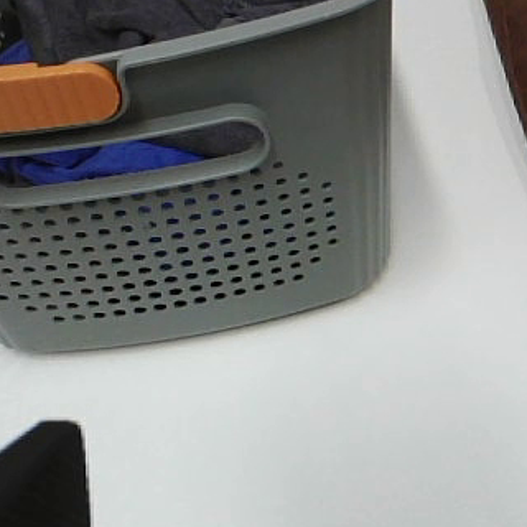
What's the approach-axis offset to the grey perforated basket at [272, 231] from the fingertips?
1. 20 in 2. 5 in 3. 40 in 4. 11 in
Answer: 4
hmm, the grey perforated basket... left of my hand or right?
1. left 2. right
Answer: 1
